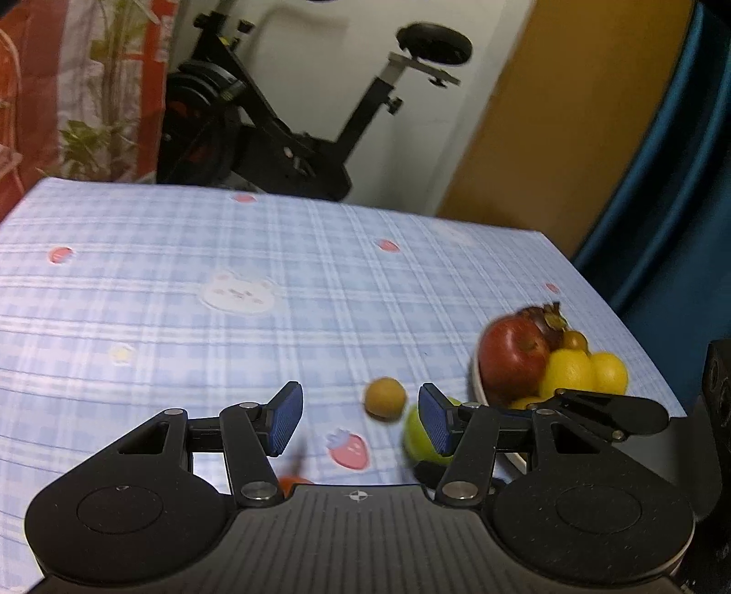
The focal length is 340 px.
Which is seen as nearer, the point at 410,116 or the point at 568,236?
the point at 568,236

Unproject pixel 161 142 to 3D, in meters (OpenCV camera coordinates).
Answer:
(-0.668, -0.555, 0.917)

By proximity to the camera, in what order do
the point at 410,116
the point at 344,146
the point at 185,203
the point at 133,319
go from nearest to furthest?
1. the point at 133,319
2. the point at 185,203
3. the point at 344,146
4. the point at 410,116

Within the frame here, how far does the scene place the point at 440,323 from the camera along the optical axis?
306 millimetres

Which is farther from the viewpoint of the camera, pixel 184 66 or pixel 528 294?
pixel 184 66

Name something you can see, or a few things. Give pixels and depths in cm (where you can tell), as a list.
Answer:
- white bowl (478,386): 22.8 cm
- exercise bike (273,136): 72.1 cm
- green apple (418,433)
- tan fruit (385,397): 20.4 cm
- red apple (513,354): 22.0 cm

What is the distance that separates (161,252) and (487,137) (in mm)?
552

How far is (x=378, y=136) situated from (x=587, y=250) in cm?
81.3

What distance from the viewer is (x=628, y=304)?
1.730ft

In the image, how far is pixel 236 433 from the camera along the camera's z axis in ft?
0.280

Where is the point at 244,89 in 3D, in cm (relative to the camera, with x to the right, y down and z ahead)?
(-34.0, -64.3, 81.9)

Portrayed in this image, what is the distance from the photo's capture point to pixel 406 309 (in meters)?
0.306

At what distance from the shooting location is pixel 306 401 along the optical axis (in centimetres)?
20.9

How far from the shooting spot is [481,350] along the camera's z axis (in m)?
0.242

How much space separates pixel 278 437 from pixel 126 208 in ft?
1.069

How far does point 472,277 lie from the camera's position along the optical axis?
1.257 ft

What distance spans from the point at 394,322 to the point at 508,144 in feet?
1.507

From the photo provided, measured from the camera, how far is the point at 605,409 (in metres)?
0.158
